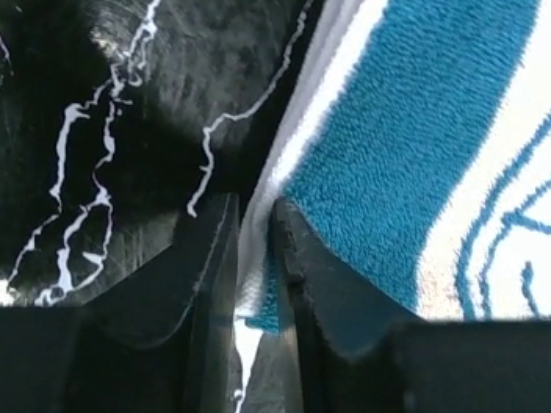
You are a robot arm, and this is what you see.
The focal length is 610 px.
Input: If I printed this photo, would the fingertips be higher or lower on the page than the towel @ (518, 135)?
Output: The fingertips are lower in the photo.
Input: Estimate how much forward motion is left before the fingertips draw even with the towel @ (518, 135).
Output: Something like 3.2cm.
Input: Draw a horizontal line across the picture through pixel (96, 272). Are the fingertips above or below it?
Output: In the picture, the fingertips are above pixel (96, 272).
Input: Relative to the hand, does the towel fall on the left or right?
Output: Should be right.
